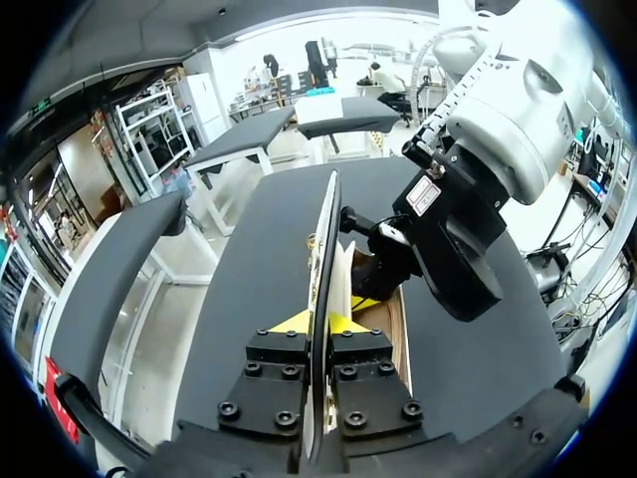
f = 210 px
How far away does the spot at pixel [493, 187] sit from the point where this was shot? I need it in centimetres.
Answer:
10.1
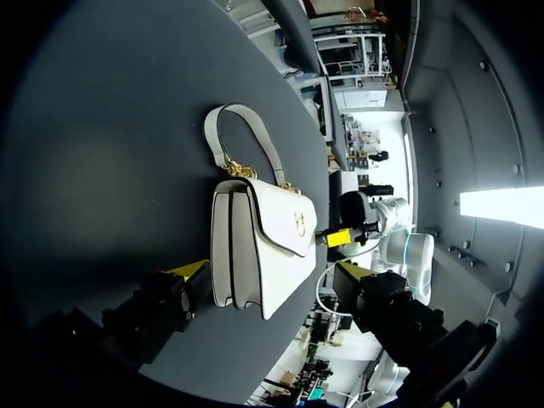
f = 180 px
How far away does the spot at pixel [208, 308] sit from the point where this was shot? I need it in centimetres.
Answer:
16.4
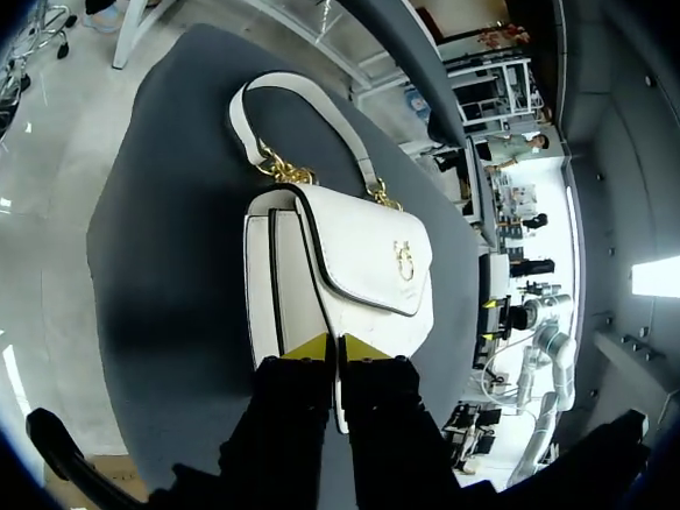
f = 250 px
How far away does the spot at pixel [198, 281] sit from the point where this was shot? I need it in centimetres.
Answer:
13.1
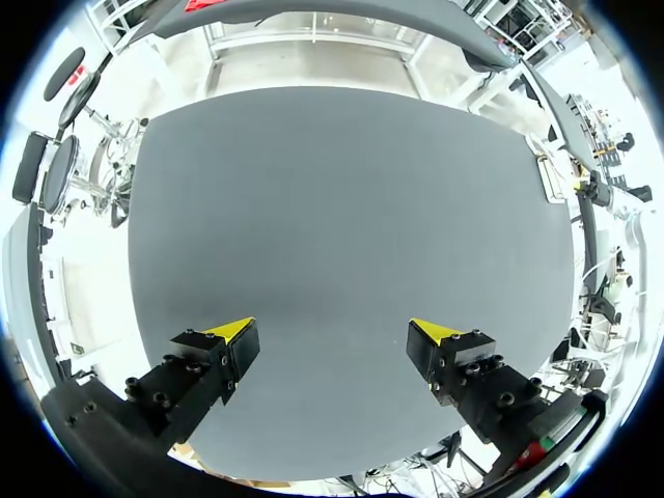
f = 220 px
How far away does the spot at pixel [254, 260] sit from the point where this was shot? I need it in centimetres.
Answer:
26.3
